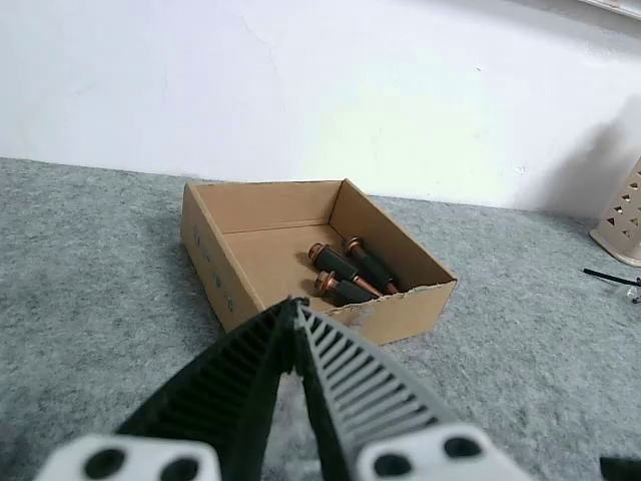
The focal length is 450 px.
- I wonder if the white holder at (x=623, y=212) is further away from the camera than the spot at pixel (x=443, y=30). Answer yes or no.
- Yes
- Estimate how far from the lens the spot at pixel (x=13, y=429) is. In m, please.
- About 0.208 meters
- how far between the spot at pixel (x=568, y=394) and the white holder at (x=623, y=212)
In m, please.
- About 0.322 meters
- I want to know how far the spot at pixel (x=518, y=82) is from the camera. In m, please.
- About 0.490 meters
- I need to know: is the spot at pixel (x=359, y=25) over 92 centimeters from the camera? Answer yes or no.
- No
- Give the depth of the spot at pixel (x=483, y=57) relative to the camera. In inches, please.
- About 18.3 inches
